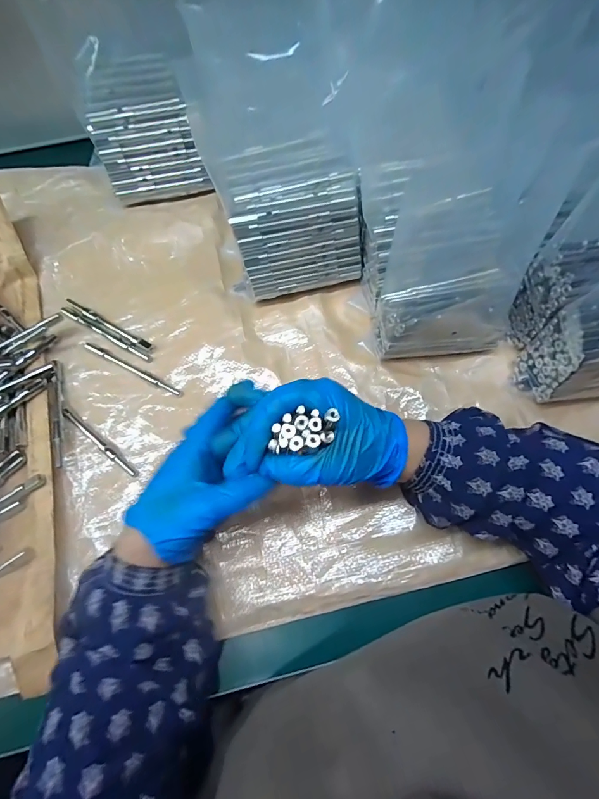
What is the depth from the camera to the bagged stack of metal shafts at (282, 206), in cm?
37.2
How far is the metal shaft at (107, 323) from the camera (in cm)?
38.5
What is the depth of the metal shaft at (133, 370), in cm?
37.4
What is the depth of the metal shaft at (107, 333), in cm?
38.3
